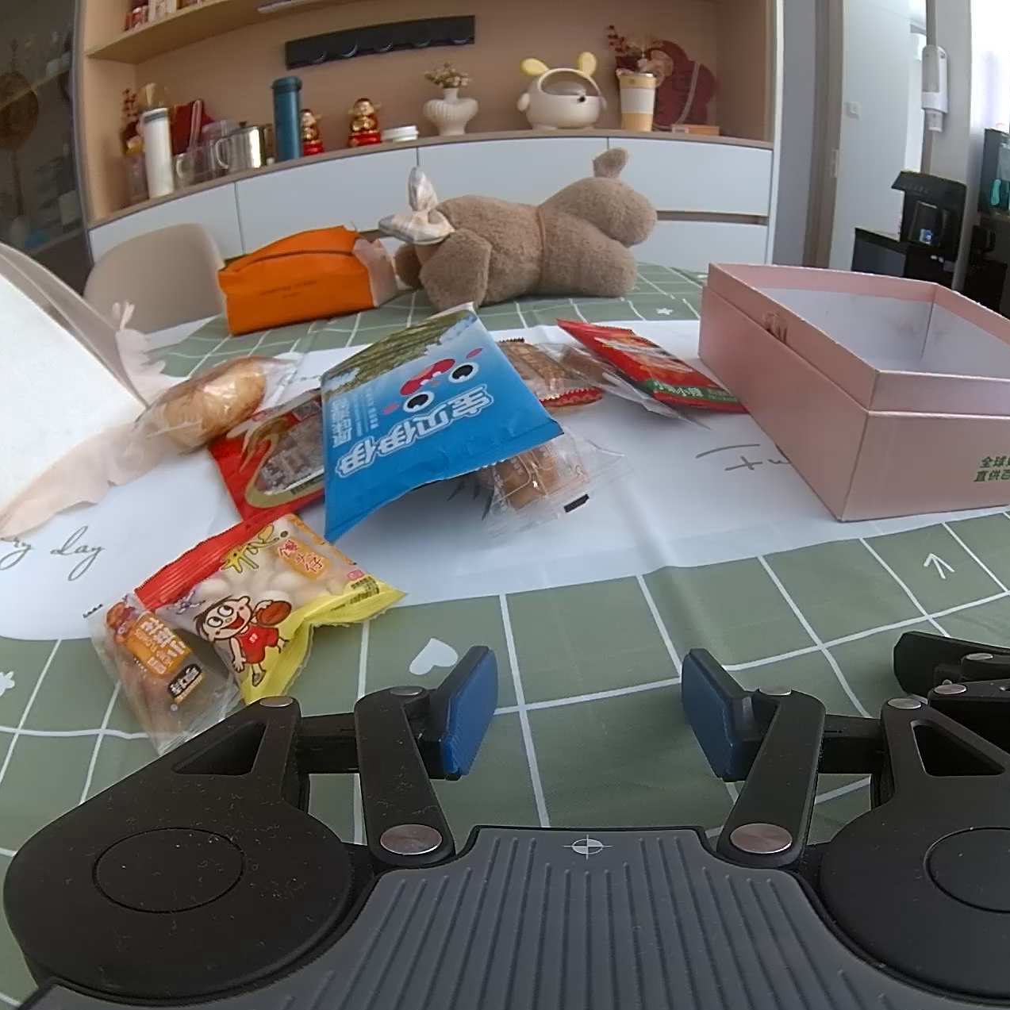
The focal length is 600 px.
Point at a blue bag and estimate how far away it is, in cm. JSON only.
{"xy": [431, 402], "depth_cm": 22.8}
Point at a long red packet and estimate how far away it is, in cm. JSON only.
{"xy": [655, 370], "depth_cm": 32.5}
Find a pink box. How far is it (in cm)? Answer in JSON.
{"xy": [902, 395], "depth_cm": 20.5}
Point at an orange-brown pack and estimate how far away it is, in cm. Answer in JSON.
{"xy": [320, 274], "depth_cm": 47.0}
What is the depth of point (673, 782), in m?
0.143
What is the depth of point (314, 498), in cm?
23.3
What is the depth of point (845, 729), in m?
0.089
